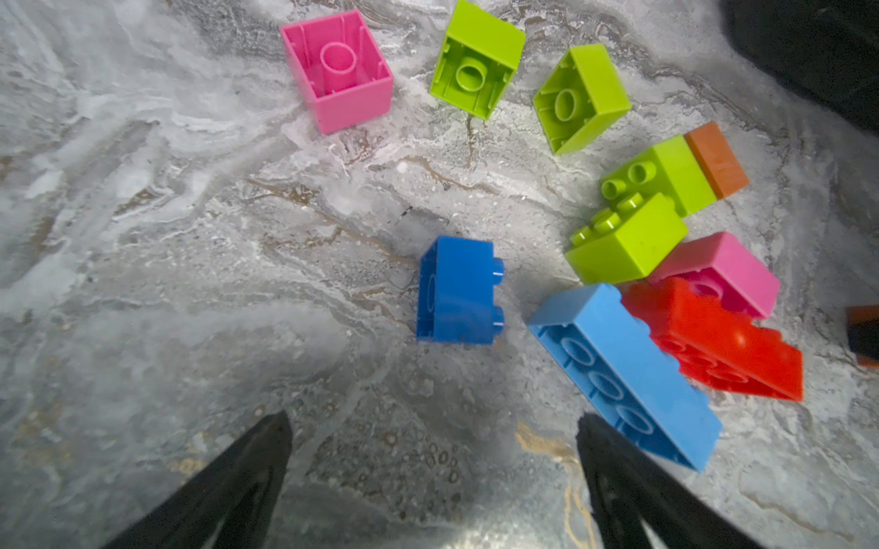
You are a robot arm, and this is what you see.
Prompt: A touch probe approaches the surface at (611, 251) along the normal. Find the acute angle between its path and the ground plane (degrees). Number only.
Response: 1

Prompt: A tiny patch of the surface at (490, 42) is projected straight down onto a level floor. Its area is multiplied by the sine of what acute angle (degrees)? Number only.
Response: 88

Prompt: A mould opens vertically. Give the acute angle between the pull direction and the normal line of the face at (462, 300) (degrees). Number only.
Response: 1

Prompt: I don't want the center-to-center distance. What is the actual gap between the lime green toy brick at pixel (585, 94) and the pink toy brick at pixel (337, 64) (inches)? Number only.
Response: 3.1

